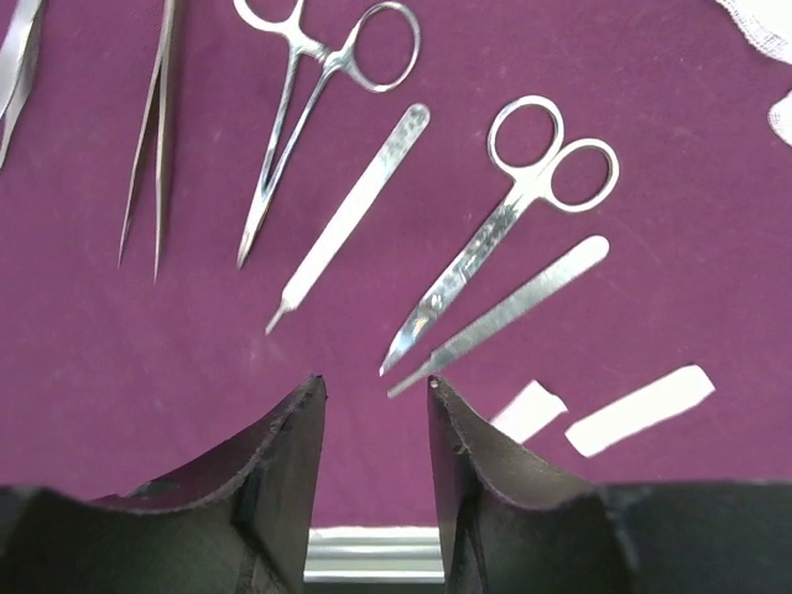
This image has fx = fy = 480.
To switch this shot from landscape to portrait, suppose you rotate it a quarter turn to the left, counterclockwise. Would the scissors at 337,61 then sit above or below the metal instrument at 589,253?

below

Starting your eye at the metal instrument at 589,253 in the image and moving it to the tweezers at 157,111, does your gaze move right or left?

left

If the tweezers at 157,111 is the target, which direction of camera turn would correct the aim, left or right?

left

